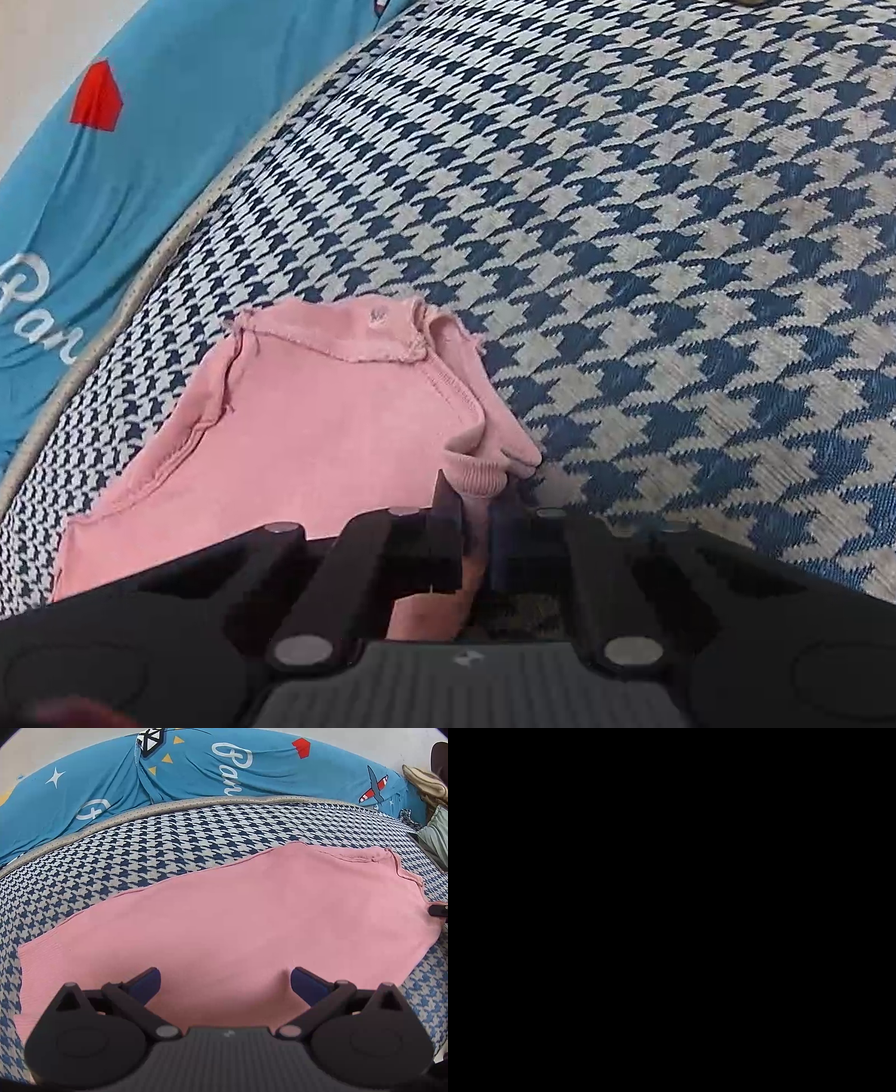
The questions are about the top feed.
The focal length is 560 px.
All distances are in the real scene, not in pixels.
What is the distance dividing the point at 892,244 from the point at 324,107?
370mm

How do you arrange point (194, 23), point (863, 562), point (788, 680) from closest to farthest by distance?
point (788, 680), point (863, 562), point (194, 23)

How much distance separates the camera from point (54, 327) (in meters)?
0.398

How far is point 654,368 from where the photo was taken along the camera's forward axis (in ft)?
0.525

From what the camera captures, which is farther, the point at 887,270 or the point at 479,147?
the point at 479,147

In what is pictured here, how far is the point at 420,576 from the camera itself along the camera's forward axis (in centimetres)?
8.8

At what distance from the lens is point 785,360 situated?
136 mm

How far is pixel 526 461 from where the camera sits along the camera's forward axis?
0.160 m

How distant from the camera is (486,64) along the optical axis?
287 mm

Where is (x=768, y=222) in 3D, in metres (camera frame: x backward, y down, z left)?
(-0.159, -0.046, -0.105)

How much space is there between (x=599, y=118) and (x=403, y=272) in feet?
0.360

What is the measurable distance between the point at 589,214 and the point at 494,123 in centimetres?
8.8

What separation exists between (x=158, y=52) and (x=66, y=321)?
235 mm

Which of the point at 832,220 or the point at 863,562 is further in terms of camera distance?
the point at 832,220

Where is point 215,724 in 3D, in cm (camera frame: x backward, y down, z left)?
(-4.2, 3.4, 2.2)

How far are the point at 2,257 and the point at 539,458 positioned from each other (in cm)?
46.7

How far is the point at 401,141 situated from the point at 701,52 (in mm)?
163

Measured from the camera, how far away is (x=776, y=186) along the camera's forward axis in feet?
0.532

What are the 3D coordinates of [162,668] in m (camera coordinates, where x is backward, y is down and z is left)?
(-0.048, 0.033, 0.031)

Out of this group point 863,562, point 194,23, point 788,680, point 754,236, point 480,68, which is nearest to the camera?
point 788,680

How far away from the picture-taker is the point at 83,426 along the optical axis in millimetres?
362

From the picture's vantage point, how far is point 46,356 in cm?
40.5
